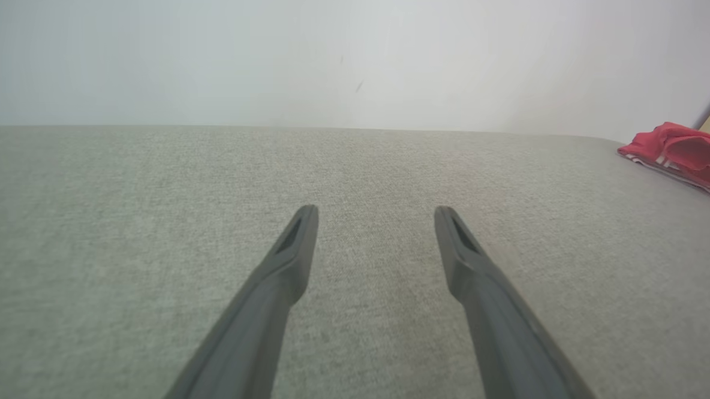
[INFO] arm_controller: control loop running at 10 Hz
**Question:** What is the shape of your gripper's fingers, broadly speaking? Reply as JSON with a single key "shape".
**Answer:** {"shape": "long and narrow"}

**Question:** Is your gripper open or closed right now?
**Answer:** It's open

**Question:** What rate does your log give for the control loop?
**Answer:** 10 Hz

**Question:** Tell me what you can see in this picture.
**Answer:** I see my two grey gripper fingers over a plain greyish surface, with a pale wall behind it and some crumpled red fabric at the right edge.

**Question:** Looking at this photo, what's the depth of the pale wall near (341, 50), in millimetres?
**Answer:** 432

